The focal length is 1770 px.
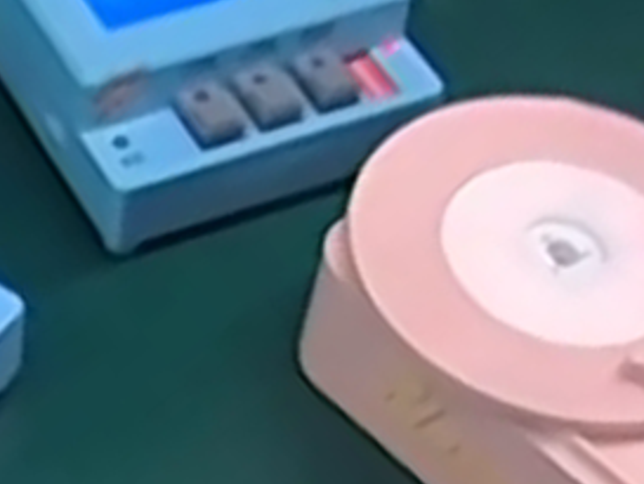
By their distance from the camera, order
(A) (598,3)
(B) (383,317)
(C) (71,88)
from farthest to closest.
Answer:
(A) (598,3) → (C) (71,88) → (B) (383,317)

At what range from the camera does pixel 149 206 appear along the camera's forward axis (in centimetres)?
45.9

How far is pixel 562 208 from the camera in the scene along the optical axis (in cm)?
43.6

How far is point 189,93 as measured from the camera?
1.532 ft

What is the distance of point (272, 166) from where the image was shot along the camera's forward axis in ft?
1.547

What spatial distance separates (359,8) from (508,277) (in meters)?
0.103

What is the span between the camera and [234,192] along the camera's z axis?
469 mm

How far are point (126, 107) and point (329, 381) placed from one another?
0.089 metres

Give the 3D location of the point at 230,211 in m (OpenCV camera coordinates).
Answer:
(-0.024, -0.008, 0.470)

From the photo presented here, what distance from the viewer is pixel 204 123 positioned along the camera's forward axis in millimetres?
466

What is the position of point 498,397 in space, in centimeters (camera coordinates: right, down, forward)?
(3.9, 3.5, 39.7)

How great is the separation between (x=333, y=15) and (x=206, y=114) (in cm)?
4.5

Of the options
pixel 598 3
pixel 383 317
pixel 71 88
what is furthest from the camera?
pixel 598 3

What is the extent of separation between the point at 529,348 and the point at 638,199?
0.193 feet

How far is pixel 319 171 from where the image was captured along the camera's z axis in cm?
47.9

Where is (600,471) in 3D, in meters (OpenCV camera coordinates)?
(0.061, 0.050, 0.390)

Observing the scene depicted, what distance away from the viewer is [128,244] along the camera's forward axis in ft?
1.529

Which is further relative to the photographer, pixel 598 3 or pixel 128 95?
pixel 598 3

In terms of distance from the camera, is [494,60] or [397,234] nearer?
[397,234]

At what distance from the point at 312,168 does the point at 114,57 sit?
6.2 centimetres

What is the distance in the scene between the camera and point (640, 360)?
1.315 ft

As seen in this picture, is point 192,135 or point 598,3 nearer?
point 192,135
